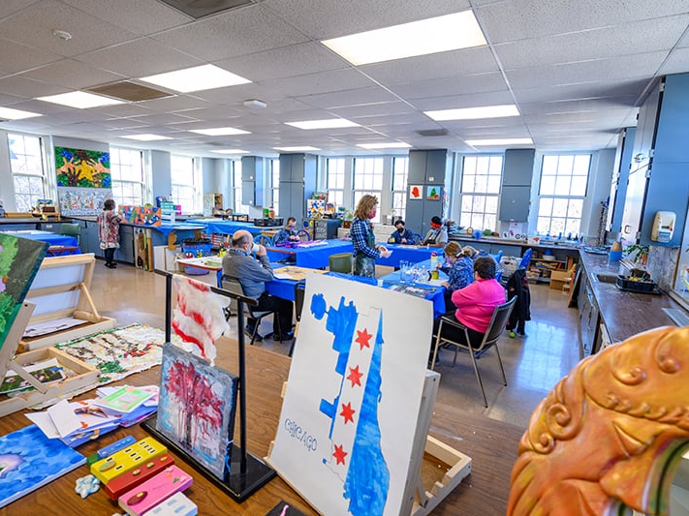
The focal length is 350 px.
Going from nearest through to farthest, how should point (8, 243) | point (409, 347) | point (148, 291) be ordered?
point (409, 347)
point (8, 243)
point (148, 291)

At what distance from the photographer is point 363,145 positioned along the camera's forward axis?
28.2 ft

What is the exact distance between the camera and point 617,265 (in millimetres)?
4703

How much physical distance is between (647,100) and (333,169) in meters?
9.43

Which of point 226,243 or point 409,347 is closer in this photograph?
point 409,347

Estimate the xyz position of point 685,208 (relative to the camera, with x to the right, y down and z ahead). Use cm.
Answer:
(293, -42, 289)

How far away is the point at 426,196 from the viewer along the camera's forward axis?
29.0 ft

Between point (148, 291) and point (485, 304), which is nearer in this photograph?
point (485, 304)

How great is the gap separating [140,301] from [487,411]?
493cm

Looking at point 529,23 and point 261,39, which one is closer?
point 529,23

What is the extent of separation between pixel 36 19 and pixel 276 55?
1.73 m

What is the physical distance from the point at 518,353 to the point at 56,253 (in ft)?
21.7

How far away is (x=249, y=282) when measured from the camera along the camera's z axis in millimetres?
3632

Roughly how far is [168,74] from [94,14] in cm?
129

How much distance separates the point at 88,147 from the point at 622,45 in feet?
37.9

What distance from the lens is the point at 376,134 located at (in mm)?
6827

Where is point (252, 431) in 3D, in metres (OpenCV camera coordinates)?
(-0.28, 0.53, 1.08)

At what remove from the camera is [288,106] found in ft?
16.1

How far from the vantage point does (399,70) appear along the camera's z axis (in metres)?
3.29

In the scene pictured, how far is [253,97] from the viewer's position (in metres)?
4.51

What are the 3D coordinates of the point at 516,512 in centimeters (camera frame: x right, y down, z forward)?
(20, 30, 41)

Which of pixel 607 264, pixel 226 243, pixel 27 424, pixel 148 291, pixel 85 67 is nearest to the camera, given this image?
pixel 27 424

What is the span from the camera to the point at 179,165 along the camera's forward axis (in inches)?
530
